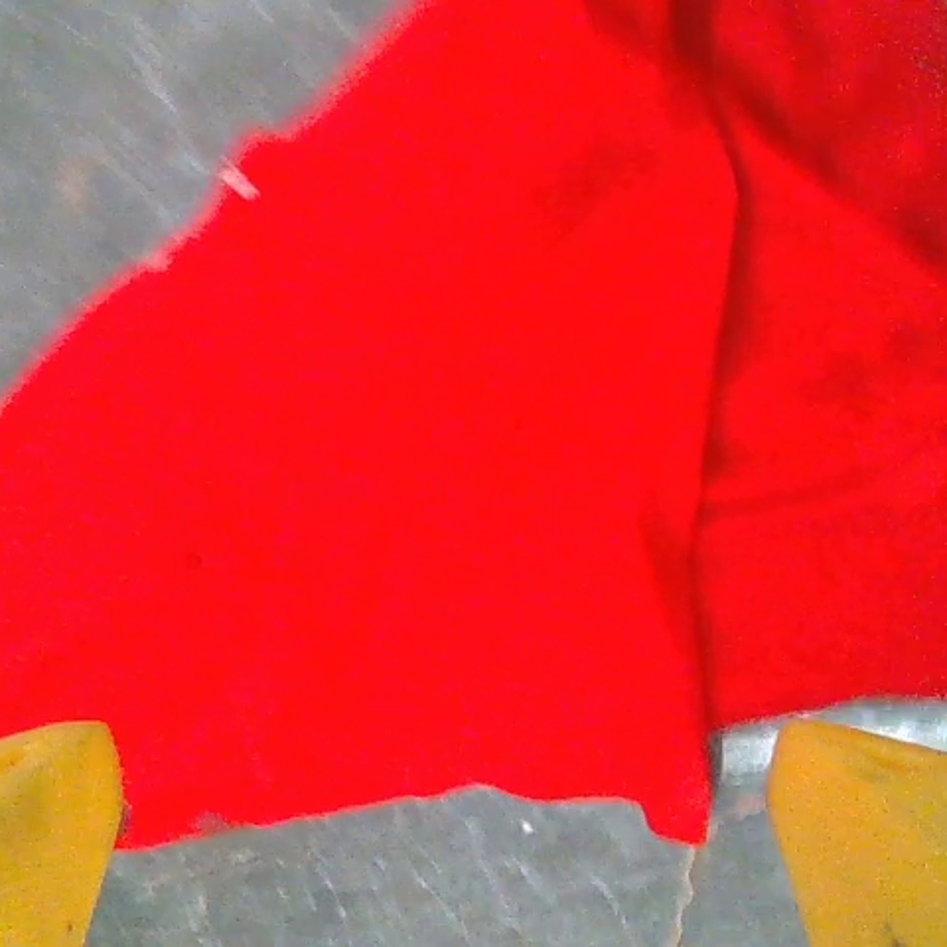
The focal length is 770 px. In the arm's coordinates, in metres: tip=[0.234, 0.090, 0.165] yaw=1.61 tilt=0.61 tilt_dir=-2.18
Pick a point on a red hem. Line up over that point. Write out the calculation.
Red hem: at (492, 435)
Where the gripper would land: (675, 558)
Gap right in the image ≈ -0.053 m
Gap up in the image ≈ 0.031 m
Image right, in the arm's axes = (cos(yaw), sin(yaw)) = (cos(1.61), sin(1.61)) = (-0.039, 0.999)
Image up, in the arm's axes = (-sin(yaw), cos(yaw)) = (-0.999, -0.039)
Move = gap right * image right + gap up * image up = -0.053 * (-0.039, 0.999) + 0.031 * (-0.999, -0.039) = (-0.029, -0.054) m
New position = tip + move = (0.234, 0.090) + (-0.029, -0.054) = (0.205, 0.036) m
Length of the move = sqrt((-0.029)^2 + (-0.054)^2) = 0.061 m
Lined up already (within 0.02 m)? 0.061 >= 0.02, so no
